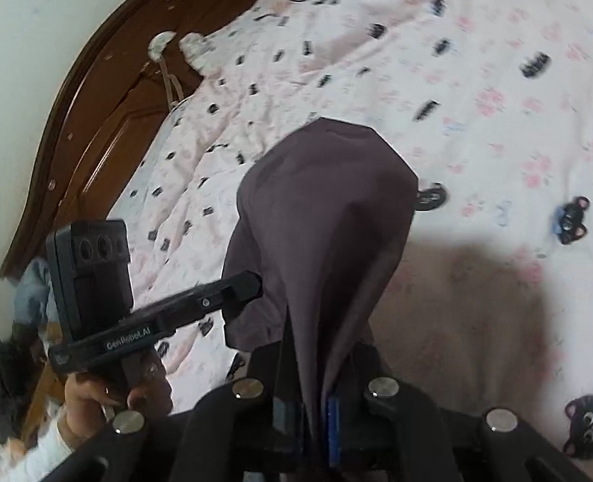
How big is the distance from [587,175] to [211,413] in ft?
0.79

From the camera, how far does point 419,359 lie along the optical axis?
241 mm

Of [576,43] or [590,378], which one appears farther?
[576,43]

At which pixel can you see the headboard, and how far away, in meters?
(97, 117), 1.265 meters

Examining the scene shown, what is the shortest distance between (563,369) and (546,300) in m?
0.04

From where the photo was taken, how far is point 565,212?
0.20 metres

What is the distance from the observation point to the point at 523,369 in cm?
17.8

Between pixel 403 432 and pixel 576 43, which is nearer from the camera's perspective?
pixel 403 432

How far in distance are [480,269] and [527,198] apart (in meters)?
0.06

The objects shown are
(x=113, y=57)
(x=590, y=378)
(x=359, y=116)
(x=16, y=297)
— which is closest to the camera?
(x=590, y=378)

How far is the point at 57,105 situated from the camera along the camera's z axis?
119.4cm

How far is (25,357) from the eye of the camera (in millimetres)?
1070

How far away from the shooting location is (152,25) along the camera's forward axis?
127.0cm

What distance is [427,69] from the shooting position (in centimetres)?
41.0

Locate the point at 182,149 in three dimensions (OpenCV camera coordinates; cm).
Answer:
(-31.1, -24.4, 99.1)

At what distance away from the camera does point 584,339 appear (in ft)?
0.51

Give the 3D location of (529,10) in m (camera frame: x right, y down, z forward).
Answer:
(0.240, -0.233, 0.291)

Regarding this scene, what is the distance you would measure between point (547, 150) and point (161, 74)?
1.39 metres
